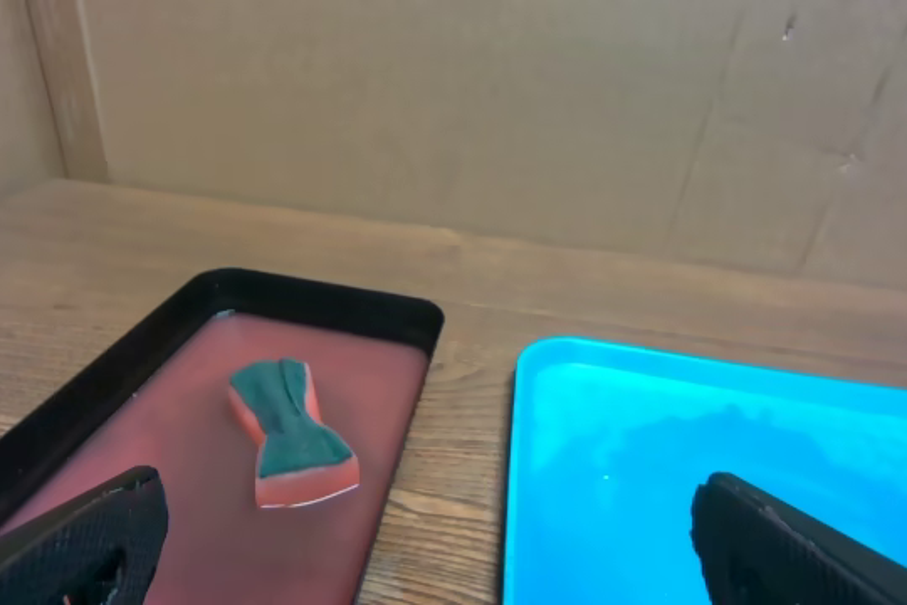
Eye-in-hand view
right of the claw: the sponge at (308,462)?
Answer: nope
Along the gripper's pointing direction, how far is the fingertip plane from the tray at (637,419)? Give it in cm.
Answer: About 22.0 centimetres, forward only.
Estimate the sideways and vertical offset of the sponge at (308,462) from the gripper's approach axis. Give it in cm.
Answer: The gripper should go 6.2 centimetres to the left and 12.1 centimetres down.
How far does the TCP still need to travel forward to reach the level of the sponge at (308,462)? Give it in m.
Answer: It's 0.141 metres.
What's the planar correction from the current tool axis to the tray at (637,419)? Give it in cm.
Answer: To line the gripper up with the tray at (637,419) in its own frame, it should move 13.6 centimetres to the right and 15.6 centimetres down.
